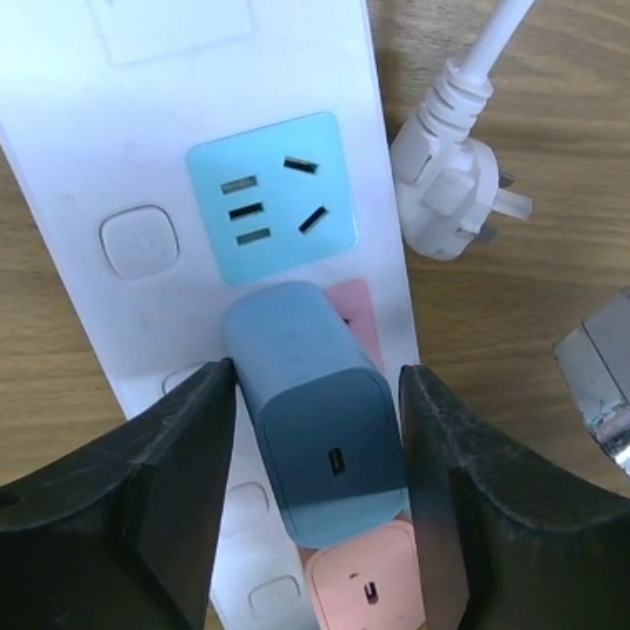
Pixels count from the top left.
(1) Left or right: which direction should I push the power strip to close its gap with the photo's centre line?
Options: right | left
Solution: right
(2) Turn the photo upside down with a half-turn. Is the power strip then to the left or right of the blue plug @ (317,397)?
Options: left | right
Solution: right
